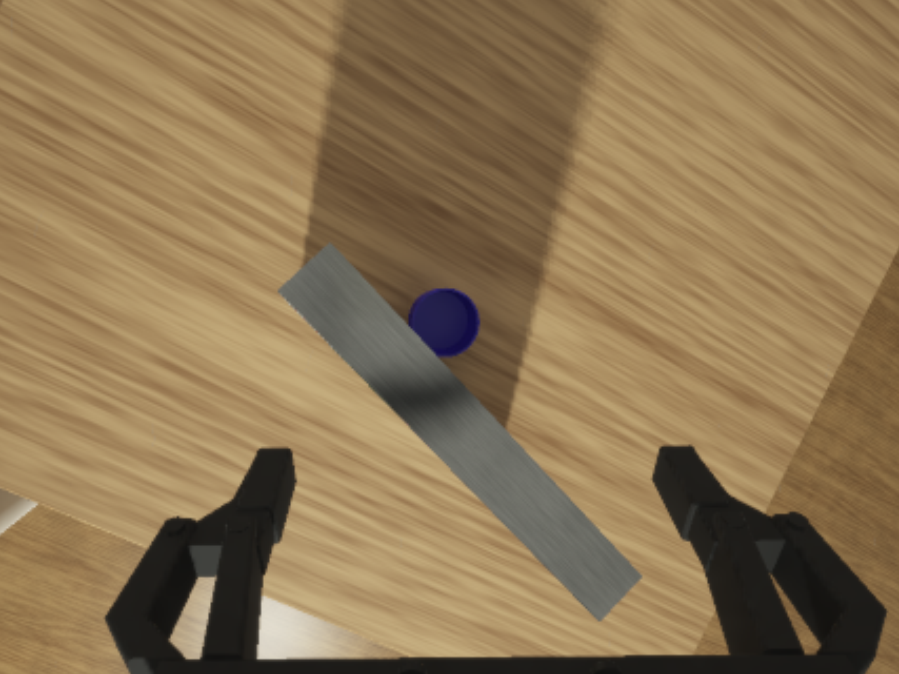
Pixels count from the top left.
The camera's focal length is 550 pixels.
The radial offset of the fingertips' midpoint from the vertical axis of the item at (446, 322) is 5 cm.
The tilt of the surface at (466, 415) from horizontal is 0°.
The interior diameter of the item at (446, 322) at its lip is 5 cm.
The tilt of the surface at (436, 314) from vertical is 90°.
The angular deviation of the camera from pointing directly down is 14°.
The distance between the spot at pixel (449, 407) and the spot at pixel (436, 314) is 21 cm.
